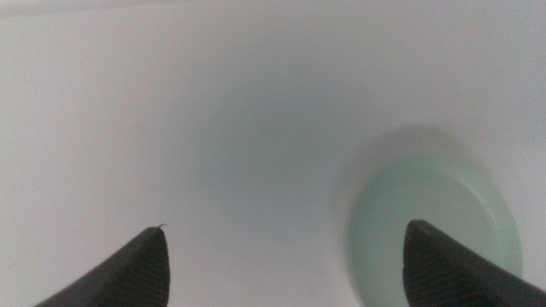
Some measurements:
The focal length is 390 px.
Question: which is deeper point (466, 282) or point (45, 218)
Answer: Point (45, 218)

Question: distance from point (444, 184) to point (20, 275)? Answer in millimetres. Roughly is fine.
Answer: 399 mm

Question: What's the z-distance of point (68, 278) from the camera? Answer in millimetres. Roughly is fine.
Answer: 312 mm

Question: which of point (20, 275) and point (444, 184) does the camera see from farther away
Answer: Point (444, 184)

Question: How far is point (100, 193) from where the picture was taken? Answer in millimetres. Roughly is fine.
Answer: 327 mm

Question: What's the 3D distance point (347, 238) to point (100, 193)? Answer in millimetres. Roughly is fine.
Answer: 228 mm

